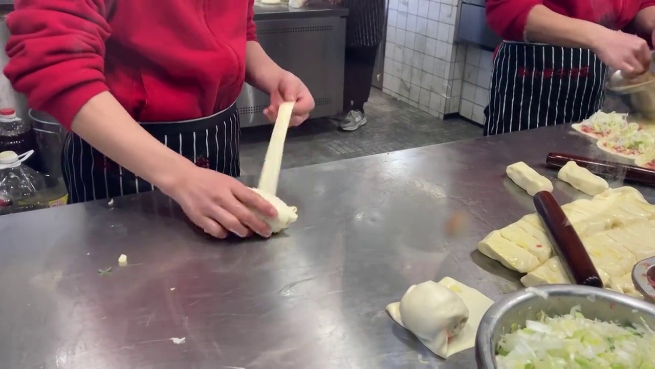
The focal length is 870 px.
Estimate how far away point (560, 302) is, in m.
1.199
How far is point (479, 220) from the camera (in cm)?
156.3
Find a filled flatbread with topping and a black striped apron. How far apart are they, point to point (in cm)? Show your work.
Filled flatbread with topping: pixel (605, 125), depth: about 202.0 cm
Black striped apron: pixel (175, 136), depth: about 159.6 cm
Gap in the image plane: about 92.6 cm
Depth gap = 202.0 - 159.6 = 42.4 cm
Distance = sqrt(gap in the image plane^2 + depth gap^2) = sqrt(92.6^2 + 42.4^2) = 101.8 cm
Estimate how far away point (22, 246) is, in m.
1.395
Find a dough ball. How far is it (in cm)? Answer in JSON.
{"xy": [433, 311], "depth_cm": 122.1}
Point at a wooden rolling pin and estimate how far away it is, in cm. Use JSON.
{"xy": [566, 242], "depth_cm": 139.9}
